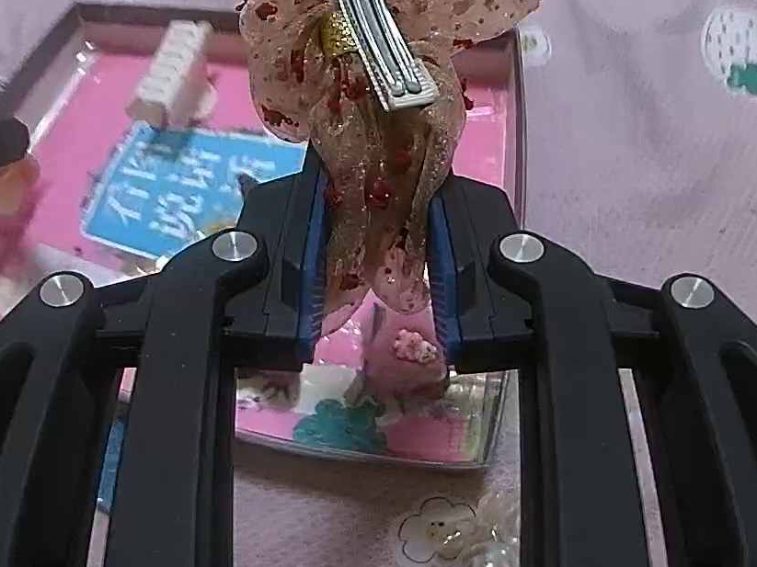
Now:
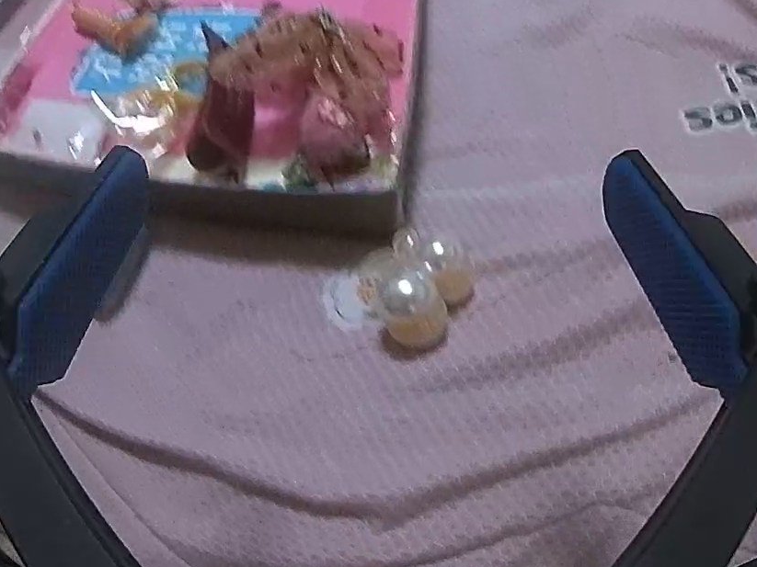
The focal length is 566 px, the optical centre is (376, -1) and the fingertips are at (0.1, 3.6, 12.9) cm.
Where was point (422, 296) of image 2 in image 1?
out of view
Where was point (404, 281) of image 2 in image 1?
[486, 561]
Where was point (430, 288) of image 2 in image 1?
[514, 562]
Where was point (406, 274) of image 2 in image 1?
[489, 552]
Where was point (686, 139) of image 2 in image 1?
out of view
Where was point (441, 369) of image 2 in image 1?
out of view
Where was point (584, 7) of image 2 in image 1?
[709, 169]
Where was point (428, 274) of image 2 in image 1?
[512, 547]
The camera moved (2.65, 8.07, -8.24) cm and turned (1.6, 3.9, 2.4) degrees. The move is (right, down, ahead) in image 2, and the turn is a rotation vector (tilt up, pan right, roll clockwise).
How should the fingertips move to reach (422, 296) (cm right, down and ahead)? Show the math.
In image 1: out of view, so can't triangulate
Depth by eye ~ 18.7 cm
Right of the camera ~ 1.7 cm
Down from the camera ~ 10.9 cm
Offset = (right, down, depth) - fingertips = (1.7, 10.9, 18.7) - (0.1, 3.6, 12.9) = (1.6, 7.3, 5.8) cm
Between the fingers? no
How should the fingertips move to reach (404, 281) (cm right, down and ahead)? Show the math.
In image 1: (486, 561)
Lens distortion: too large to triangulate
Depth by eye ~ 19.2 cm
Right of the camera ~ 1.0 cm
Down from the camera ~ 10.5 cm
Offset = (right, down, depth) - fingertips = (1.0, 10.5, 19.2) - (0.1, 3.6, 12.9) = (0.9, 6.9, 6.3) cm
Between the fingers? no
